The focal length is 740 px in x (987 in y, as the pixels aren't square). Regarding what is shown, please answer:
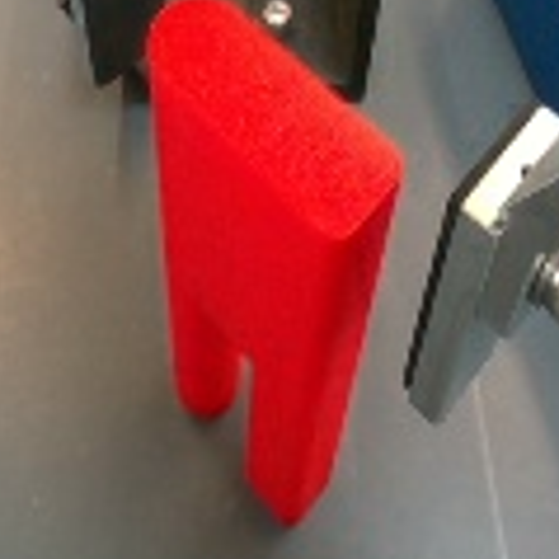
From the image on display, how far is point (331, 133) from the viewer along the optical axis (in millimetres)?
131

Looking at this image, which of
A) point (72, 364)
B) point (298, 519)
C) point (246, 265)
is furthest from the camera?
point (72, 364)

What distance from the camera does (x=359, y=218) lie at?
12.4 cm

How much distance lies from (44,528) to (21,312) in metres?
0.06

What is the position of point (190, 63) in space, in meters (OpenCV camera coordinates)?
(-0.017, -0.030, 0.136)

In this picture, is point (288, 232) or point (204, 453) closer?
point (288, 232)

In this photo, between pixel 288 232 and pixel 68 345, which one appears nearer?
pixel 288 232

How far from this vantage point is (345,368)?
160 millimetres

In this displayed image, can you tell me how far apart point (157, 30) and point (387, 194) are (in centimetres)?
5.1

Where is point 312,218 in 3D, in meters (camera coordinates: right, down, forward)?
(0.005, -0.008, 0.124)

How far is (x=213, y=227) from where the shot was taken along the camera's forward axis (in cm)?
14.8

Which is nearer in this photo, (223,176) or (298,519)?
(223,176)

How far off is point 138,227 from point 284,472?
0.09 meters

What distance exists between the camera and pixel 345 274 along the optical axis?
0.13 meters

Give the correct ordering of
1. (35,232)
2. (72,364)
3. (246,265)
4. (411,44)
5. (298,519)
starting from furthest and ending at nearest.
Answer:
(411,44), (35,232), (72,364), (298,519), (246,265)

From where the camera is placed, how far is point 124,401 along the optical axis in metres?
0.22

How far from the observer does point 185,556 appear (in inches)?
7.78

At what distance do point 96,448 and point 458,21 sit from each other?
18.9cm

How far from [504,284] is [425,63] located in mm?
177

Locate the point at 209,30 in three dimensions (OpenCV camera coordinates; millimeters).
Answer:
(-13, -35, 140)

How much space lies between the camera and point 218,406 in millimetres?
212

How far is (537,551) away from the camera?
0.21 m

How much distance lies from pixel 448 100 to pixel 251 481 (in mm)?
138
